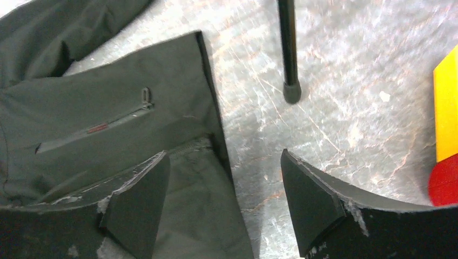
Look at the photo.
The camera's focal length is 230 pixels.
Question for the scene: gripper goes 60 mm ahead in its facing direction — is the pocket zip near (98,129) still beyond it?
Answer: Yes
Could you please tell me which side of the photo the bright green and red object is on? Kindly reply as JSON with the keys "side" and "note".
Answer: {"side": "right", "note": "The object is yellow and red, not green and red."}
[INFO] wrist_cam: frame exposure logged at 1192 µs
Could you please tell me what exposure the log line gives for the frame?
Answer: The log line gives an exposure of 1192 µs.
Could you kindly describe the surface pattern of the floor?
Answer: The floor is grey with a mottled, speckled pattern.
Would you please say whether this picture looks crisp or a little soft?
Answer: The picture looks a little soft, with fine detail slightly blurred.
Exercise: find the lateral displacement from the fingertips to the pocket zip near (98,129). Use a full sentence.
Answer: Measured sideways from the fingers, the position of the pocket zip near (98,129) is 171 mm left.
